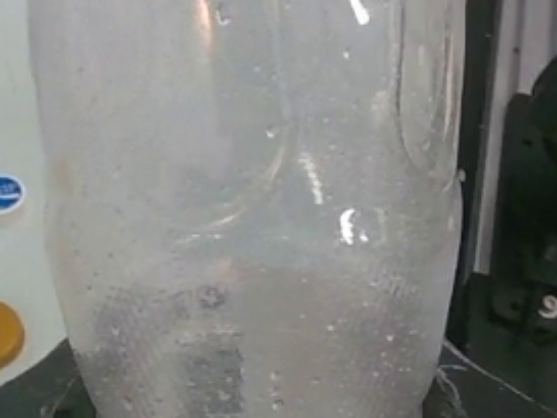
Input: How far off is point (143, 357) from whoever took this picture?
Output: approx. 9.5 cm
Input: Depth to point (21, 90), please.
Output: approx. 55.3 cm
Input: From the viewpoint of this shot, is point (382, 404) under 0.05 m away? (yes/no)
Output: no
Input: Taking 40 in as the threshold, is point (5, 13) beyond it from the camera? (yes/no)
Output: no
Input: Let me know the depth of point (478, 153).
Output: approx. 58.4 cm
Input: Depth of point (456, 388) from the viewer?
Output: approx. 10.1 cm
